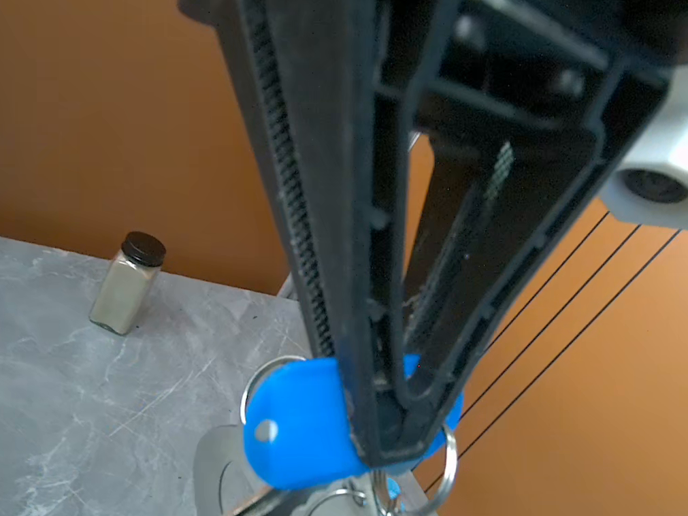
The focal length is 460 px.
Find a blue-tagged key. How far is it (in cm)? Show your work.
Position in the image: (301, 450)
Opposite edges: (279, 368), (314, 485)
Span in pixels = sqrt((314 - 279)^2 + (485 - 368)^2) = 122 px
True span ≈ 2.1 cm
Depth = focal length * true span / span in pixels = 460 * 2.1 / 122 = 7.9 cm
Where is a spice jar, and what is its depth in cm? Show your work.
Position in the image: (137, 261)
Opposite edges: (105, 327), (150, 235)
Span in pixels = sqrt((150 - 105)^2 + (327 - 235)^2) = 102 px
True span ≈ 11.2 cm
Depth = focal length * true span / span in pixels = 460 * 11.2 / 102 = 50.5 cm
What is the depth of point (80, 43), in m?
0.478
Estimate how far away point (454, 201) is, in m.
0.098
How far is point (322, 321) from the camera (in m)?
0.082
